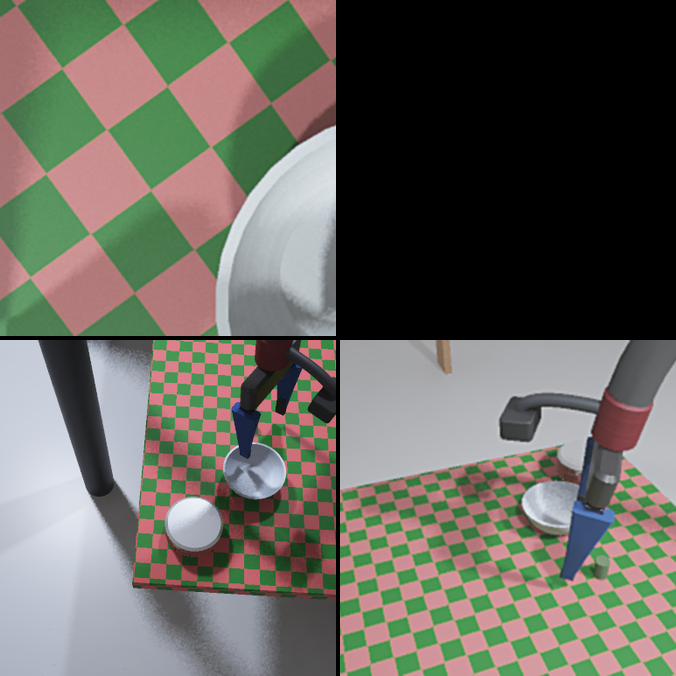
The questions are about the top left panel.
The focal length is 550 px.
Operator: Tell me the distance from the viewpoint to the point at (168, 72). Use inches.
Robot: The camera is 6.6in from the point at (168, 72).
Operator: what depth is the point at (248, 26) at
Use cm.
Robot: Roughly 16.7cm.
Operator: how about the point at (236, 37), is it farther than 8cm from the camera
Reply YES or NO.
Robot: YES
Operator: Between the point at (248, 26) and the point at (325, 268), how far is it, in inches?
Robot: I get 3.1in.
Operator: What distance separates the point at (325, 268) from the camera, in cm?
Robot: 16.7cm.
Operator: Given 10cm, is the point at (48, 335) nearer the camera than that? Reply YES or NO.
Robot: NO
